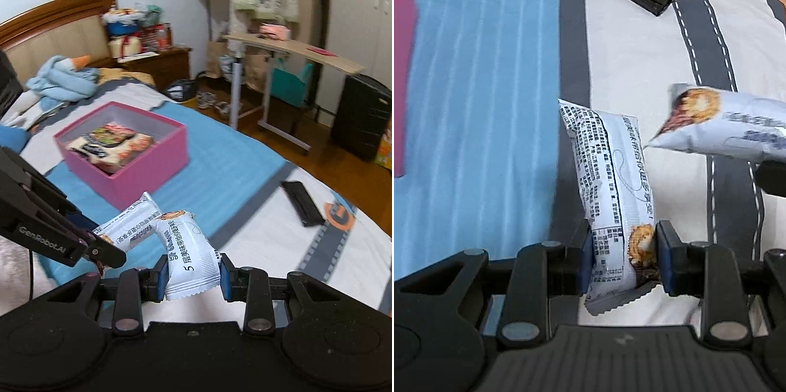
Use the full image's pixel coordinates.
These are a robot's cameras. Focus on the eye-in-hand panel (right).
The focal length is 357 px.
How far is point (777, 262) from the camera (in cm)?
8.8
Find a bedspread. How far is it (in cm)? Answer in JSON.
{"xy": [475, 137], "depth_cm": 32.2}
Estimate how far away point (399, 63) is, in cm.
27.9
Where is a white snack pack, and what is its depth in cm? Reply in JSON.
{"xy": [613, 185], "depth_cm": 15.1}
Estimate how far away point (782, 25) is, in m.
0.504
